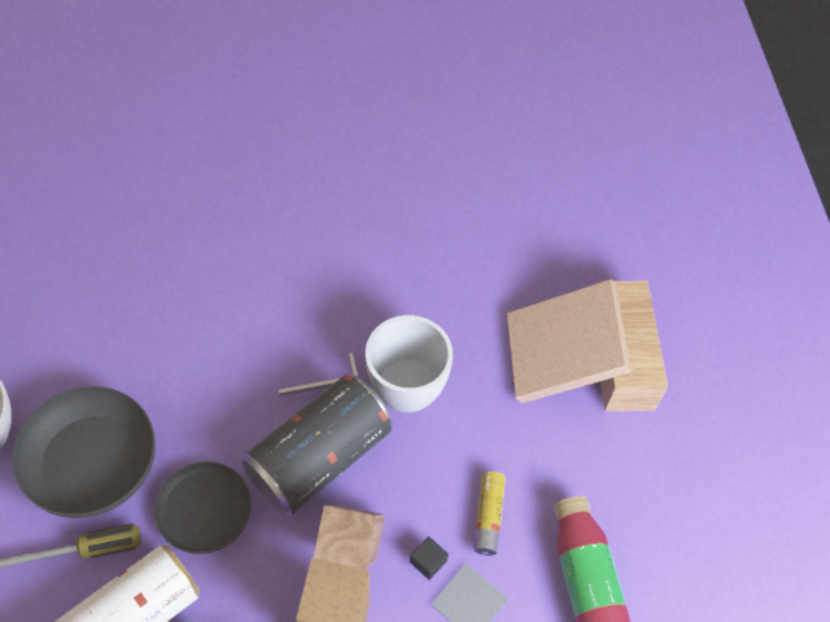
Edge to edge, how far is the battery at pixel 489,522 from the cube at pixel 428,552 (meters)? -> 0.023 metres
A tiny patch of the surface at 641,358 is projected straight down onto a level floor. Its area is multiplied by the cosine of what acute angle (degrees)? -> 0°
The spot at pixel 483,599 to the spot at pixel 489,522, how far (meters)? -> 0.063 metres
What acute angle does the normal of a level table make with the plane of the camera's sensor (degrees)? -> 59°
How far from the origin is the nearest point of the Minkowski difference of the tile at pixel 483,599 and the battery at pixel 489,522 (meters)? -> 0.012 metres
